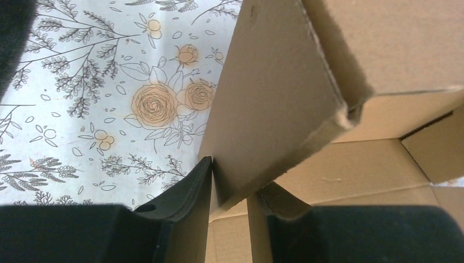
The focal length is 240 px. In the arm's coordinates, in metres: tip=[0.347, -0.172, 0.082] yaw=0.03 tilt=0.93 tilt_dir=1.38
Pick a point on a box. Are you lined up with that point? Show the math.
Box: at (326, 55)
Where the gripper would land if it went straight down: (207, 156)
Error right in the picture ≈ -0.005 m, after correcting for the viewing angle (in raw pixels, the point is right of the landing spot)
Error up in the picture ≈ 0.034 m
Picture right, in the arm's axes = (cos(yaw), sin(yaw)) = (cos(0.03), sin(0.03)) = (1.000, 0.030)
Picture up, in the arm's axes = (-sin(yaw), cos(yaw)) = (-0.030, 1.000)
Move = error right * picture right + error up * picture up = -0.005 * (1.000, 0.030) + 0.034 * (-0.030, 1.000) = (-0.006, 0.034) m
Target = tip + move = (0.347, -0.172) + (-0.006, 0.034) = (0.341, -0.138) m
Distance to move = sqrt((-0.006)^2 + 0.034^2) = 0.035 m
Lined up (within 0.02 m)? 0.035 >= 0.02, so no
